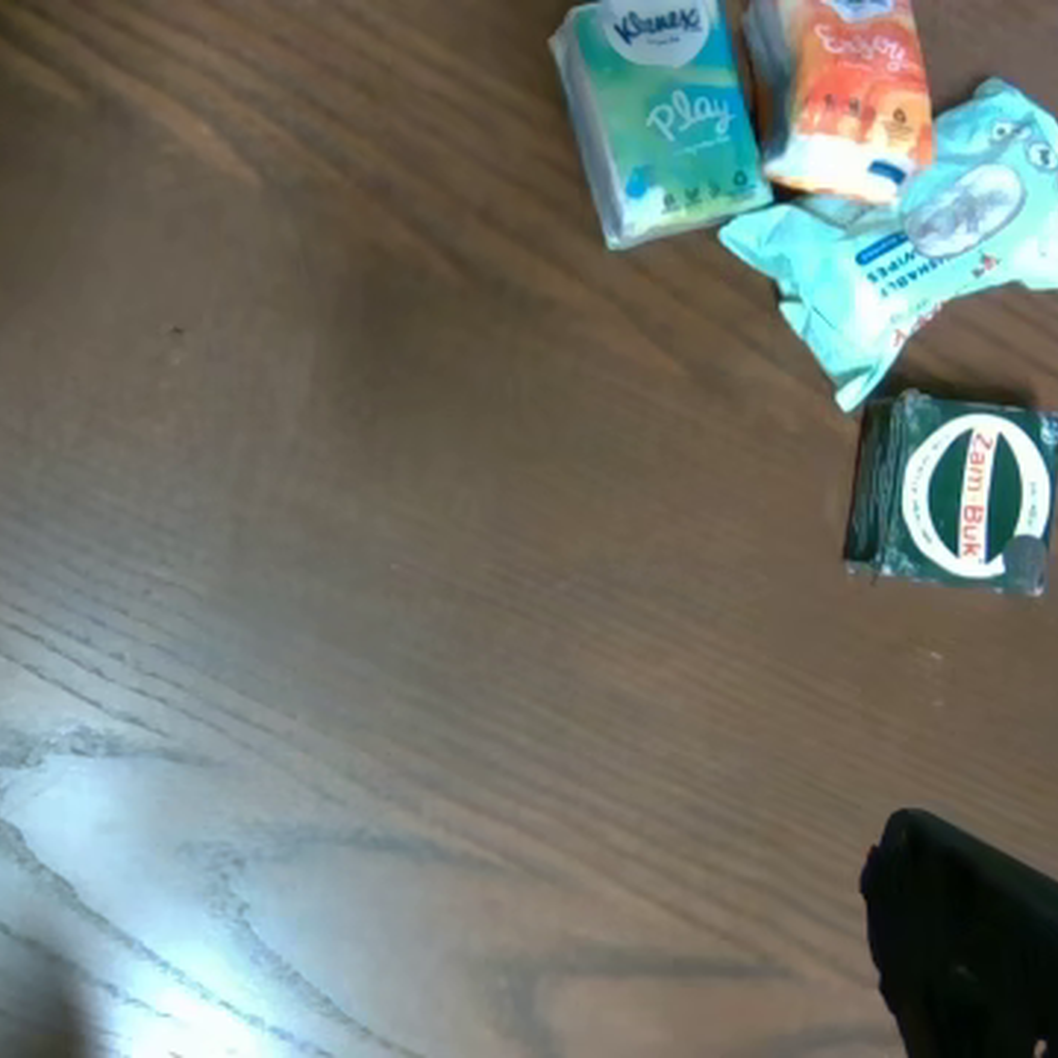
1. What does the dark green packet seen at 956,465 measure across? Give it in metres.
about 0.064 m
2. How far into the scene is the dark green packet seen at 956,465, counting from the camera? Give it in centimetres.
about 32.2 cm
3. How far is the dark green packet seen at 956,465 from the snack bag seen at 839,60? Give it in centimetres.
about 13.7 cm
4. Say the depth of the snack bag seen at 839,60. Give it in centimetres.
about 28.8 cm
